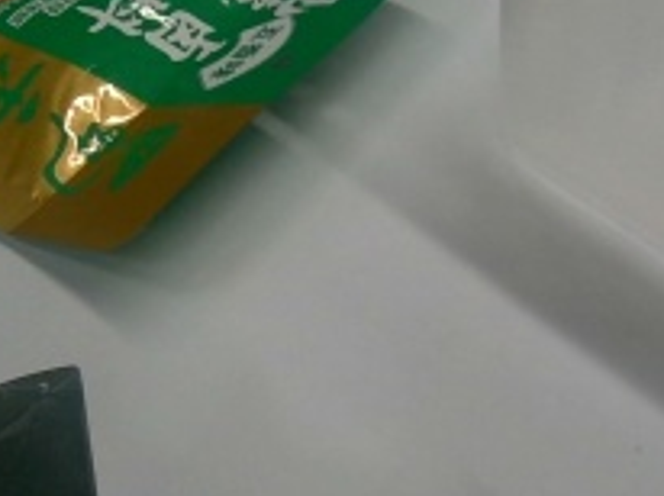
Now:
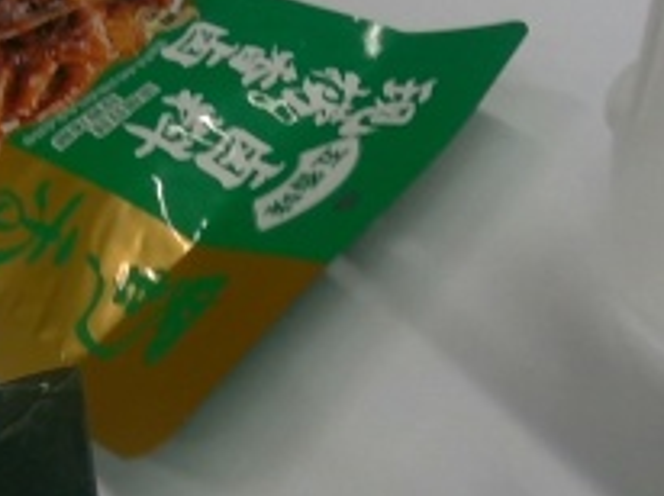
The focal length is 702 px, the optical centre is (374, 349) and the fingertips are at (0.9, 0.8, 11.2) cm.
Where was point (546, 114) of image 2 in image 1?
[456, 8]
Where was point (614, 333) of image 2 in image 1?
[511, 174]
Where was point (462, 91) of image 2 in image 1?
out of view
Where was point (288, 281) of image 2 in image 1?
[231, 125]
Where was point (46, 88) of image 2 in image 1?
out of view
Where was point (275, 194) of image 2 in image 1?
[219, 63]
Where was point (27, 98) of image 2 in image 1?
out of view
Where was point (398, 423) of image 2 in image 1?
[330, 241]
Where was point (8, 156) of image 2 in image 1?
out of view
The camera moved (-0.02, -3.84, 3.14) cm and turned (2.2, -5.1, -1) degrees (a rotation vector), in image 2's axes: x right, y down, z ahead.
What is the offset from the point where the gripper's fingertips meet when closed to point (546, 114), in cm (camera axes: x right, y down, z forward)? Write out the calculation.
Match in image 1: (456, 8)
Lens distortion: small
Without the rotation = (456, 8) rotated by (-2.2, 5.1, 1) degrees = (524, 38)
Shift in y = 38 - 114 = -76 px
Pixels from centre = 38 - 349 = -311 px
Depth = (focal length * move down - pixels from centre * move ahead) / shift = (702 * (-3.84) - (-311) * 3.14) / (-76) = (-2695.68 - (-976.54)) / (-76) = -1719.14 / (-76) = 22.6 cm
Right of the camera = (x - centre x) * depth / focal length = (546 - 374) * 22.6 / 702 = 5.5 cm
Down from the camera = (y - centre y) * depth / focal length = (114 - 349) * 22.6 / 702 = -7.6 cm
Offset = (right, down, depth) - fingertips = (5.5, -7.6, 22.6) - (0.9, 0.8, 11.2) = (4.6, -8.4, 11.4) cm
Would closing now pinch that exact spot? no
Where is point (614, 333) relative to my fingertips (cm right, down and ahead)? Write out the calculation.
Match in image 1: (511, 174)
Lens distortion: small
Without the rotation = (511, 174) rotated by (-2.2, 5.1, 1) degrees = (579, 202)
Shift in y = 202 - 333 = -131 px
Pixels from centre = 202 - 349 = -147 px
Depth = (focal length * move down - pixels from centre * move ahead) / shift = (702 * (-3.84) - (-147) * 3.14) / (-131) = (-2695.68 - (-461.58)) / (-131) = -2234.1 / (-131) = 17.1 cm
Right of the camera = (x - centre x) * depth / focal length = (614 - 374) * 17.1 / 702 = 5.8 cm
Down from the camera = (y - centre y) * depth / focal length = (333 - 349) * 17.1 / 702 = -0.4 cm
Offset = (right, down, depth) - fingertips = (5.8, -0.4, 17.1) - (0.9, 0.8, 11.2) = (4.9, -1.2, 5.9) cm
Would closing now pinch that exact spot? no
